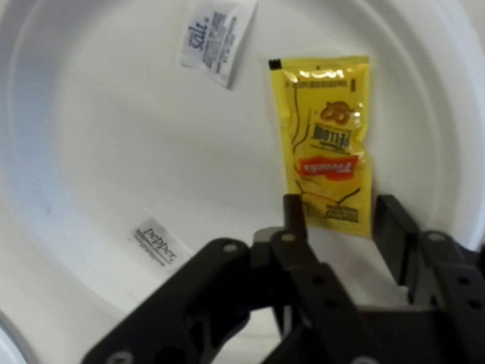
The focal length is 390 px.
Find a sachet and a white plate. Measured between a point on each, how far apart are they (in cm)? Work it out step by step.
Sachet: at (330, 126), depth: about 15.2 cm
White plate: at (480, 121), depth: about 12.7 cm
Gap in the image plane: about 4.5 cm
Depth gap = 15.2 - 12.7 = 2.5 cm
Total distance = sqrt(gap in the image plane^2 + depth gap^2) = sqrt(4.5^2 + 2.5^2) = 5.1 cm
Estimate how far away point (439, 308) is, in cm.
9.6
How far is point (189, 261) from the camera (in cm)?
11.2
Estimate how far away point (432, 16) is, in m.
0.117
